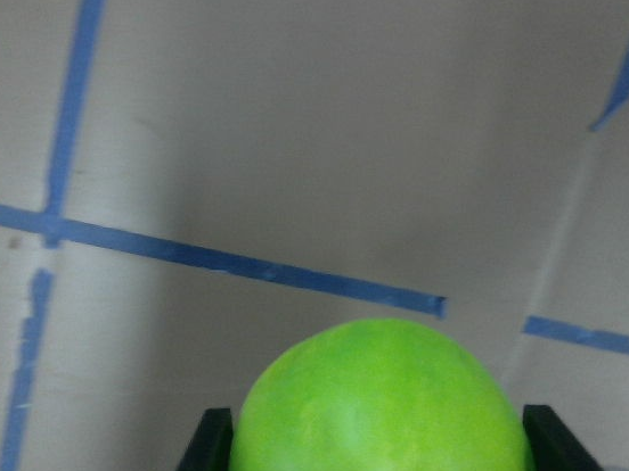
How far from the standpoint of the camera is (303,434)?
0.140 meters

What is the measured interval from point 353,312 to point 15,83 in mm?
185

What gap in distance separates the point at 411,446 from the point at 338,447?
0.062 feet

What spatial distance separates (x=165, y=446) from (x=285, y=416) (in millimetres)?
158

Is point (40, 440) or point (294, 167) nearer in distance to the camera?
point (294, 167)

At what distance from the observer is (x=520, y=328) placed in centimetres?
26.6

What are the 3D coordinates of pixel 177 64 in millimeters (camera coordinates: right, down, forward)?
(-61, -76, 236)

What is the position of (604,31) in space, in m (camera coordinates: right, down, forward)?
(0.133, -0.094, 0.236)

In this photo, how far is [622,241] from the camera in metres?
0.257

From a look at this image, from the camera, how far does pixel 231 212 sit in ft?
0.820

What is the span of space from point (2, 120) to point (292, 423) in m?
0.193

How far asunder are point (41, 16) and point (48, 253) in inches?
4.14

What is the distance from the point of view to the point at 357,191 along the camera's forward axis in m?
0.249

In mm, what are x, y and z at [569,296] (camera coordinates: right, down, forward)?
(129, 31, 263)

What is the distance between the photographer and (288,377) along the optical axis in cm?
15.5

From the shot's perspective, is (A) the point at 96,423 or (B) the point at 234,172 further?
(A) the point at 96,423

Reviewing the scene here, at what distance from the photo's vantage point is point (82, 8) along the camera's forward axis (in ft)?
0.754

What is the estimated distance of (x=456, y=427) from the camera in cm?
13.6

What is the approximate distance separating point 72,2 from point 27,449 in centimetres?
21.7

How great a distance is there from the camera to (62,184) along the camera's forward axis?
24.5 centimetres
